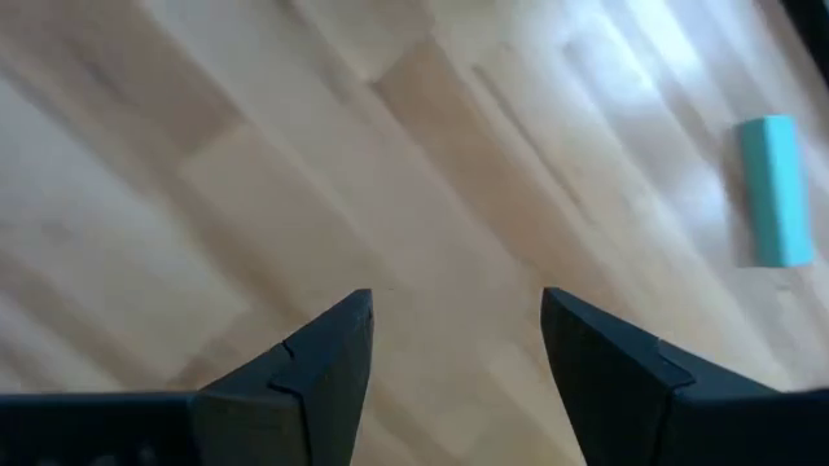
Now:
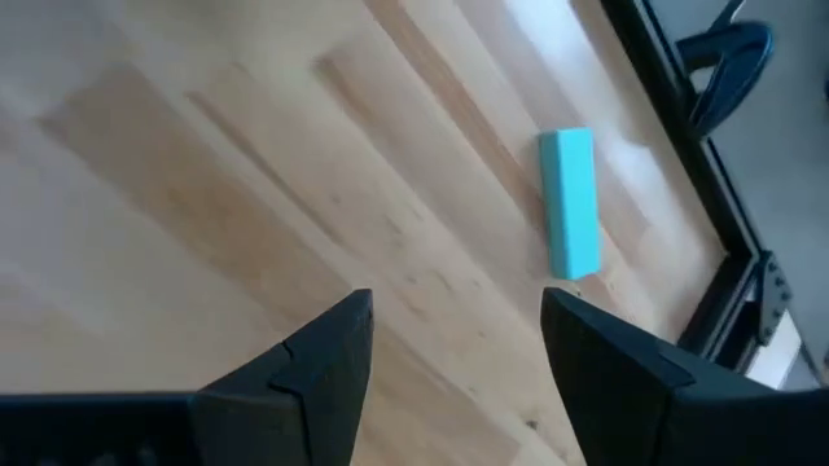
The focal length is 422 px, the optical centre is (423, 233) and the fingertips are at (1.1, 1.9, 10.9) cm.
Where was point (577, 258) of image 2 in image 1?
[793, 244]
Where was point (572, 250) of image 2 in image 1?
[789, 236]
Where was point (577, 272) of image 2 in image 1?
[794, 259]
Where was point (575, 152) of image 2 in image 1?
[783, 136]
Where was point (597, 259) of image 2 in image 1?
[812, 244]
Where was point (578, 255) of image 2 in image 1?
[794, 241]
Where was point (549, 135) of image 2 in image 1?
[753, 120]
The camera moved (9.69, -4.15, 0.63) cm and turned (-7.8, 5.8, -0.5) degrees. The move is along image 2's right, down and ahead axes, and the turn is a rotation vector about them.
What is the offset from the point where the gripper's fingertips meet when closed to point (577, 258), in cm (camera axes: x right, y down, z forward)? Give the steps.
In image 1: (793, 244)
Lens distortion: small
With the camera's turn undone = (793, 244) rotated by (7.8, -5.8, 0.5) degrees = (725, 191)
Parallax in x = 725 - 577 = 148 px
Pixels from centre = 725 - 423 = 302 px
Depth = (focal length · move right - pixels from centre · move ahead) / parallax = (422 · 9.69 - 302 · 0.63) / 148 = (4089.18 - 190.26) / 148 = 3898.92 / 148 = 26.3 cm
Right of the camera = (x - centre x) · depth / focal length = (577 - 423) · 26.3 / 422 = 9.6 cm
Down from the camera = (y - centre y) · depth / focal length = (258 - 233) · 26.3 / 422 = 1.6 cm
From the fingertips = (right, down, depth) - fingertips = (9.6, 1.6, 26.3) - (1.1, 1.9, 10.9) = (8.5, -0.3, 15.4) cm
Would the fingertips close on that exact spot? no
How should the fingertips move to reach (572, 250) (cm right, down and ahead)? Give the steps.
In image 1: (789, 236)
Lens distortion: small
With the camera's turn undone = (789, 236) rotated by (7.8, -5.8, 0.5) degrees = (722, 183)
Parallax in x = 722 - 572 = 150 px
Pixels from centre = 722 - 423 = 299 px
Depth = (focal length · move right - pixels from centre · move ahead) / parallax = (422 · 9.69 - 299 · 0.63) / 150 = (4089.18 - 188.37) / 150 = 3900.81 / 150 = 26.0 cm
Right of the camera = (x - centre x) · depth / focal length = (572 - 423) · 26.0 / 422 = 9.2 cm
Down from the camera = (y - centre y) · depth / focal length = (250 - 233) · 26.0 / 422 = 1.0 cm
From the fingertips = (right, down, depth) - fingertips = (9.2, 1.0, 26.0) - (1.1, 1.9, 10.9) = (8.1, -0.9, 15.1) cm
Would the fingertips close on that exact spot? no
